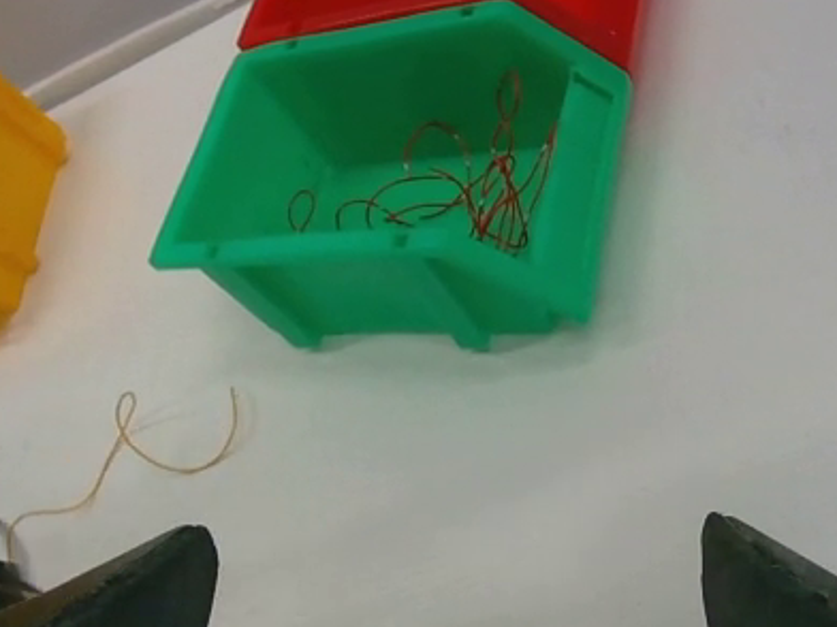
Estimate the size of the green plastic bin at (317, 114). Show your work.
Real size ≈ 18.4 cm
Edges: (190, 171), (614, 176)
Size in pixels = sqrt((614 - 190)^2 + (176 - 171)^2) = 424 px
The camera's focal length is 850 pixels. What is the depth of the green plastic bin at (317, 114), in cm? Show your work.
Depth = focal length * real size / size in pixels = 850 * 18.4 / 424 = 36.9 cm
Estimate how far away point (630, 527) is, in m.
0.312
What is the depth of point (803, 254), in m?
0.329
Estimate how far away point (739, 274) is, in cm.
33.7
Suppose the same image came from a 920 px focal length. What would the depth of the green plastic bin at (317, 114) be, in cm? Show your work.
Depth = focal length * real size / size in pixels = 920 * 18.4 / 424 = 39.9 cm
